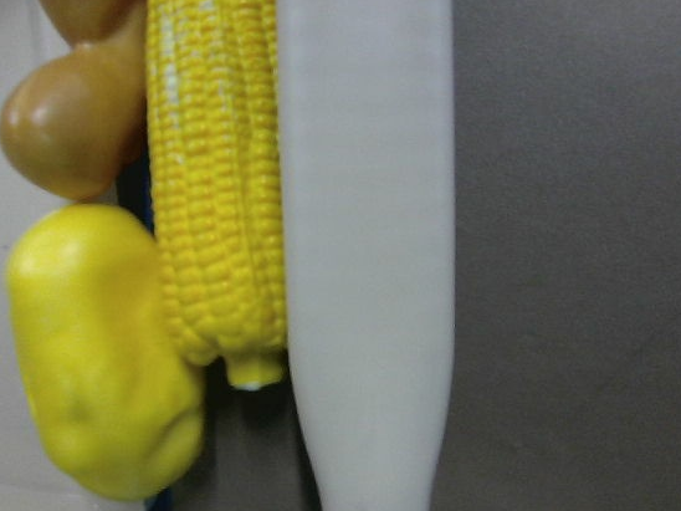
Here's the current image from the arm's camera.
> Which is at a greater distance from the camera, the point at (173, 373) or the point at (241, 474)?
The point at (241, 474).
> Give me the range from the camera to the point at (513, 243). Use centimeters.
18.6 centimeters.
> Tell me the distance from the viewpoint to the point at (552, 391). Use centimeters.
18.4 centimeters.
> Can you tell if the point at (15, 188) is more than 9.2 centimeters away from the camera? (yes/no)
Yes.
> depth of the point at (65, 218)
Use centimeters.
16.3 centimeters.
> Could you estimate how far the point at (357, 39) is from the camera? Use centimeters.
11.9 centimeters.
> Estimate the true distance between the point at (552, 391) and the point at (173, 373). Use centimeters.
11.7 centimeters.
